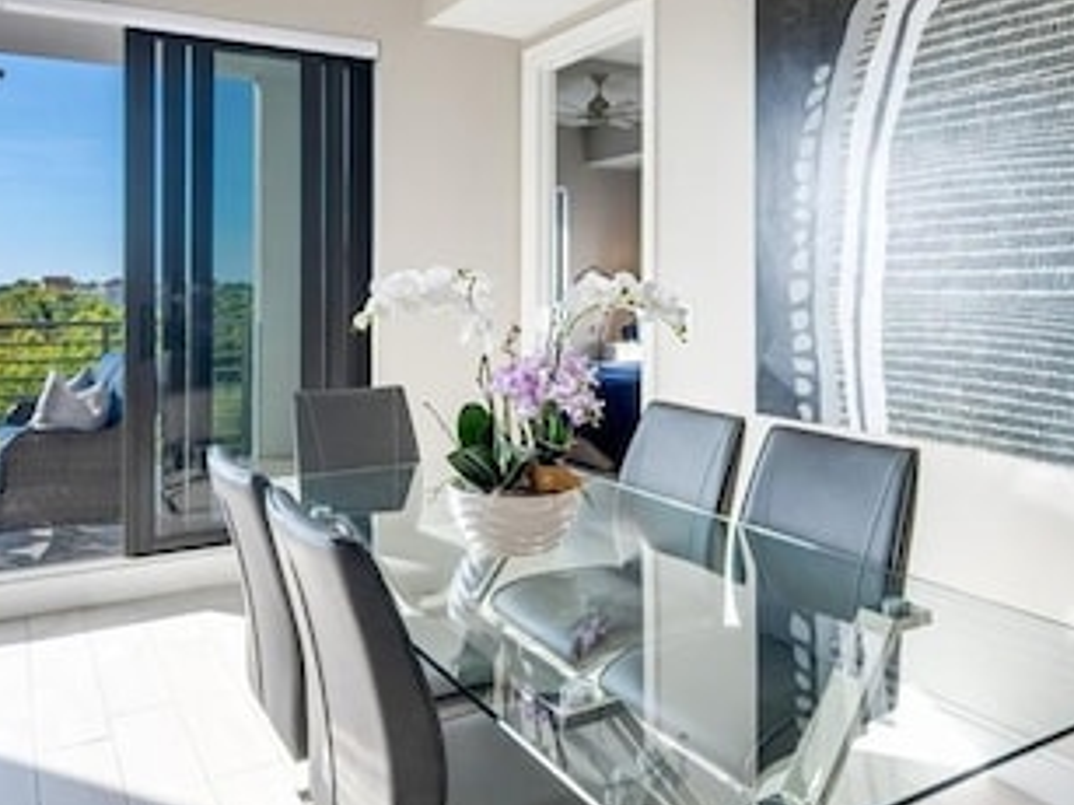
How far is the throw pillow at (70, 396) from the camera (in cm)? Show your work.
Endpoints: (34, 401), (112, 401)
Real size ~ 39.0 cm
Size in the image = 112 - 34 = 78 px
Focal length ~ 920 px
Distance from the camera = focal length * real size / size in the image = 920 * 39.0 / 78 = 460.0 cm
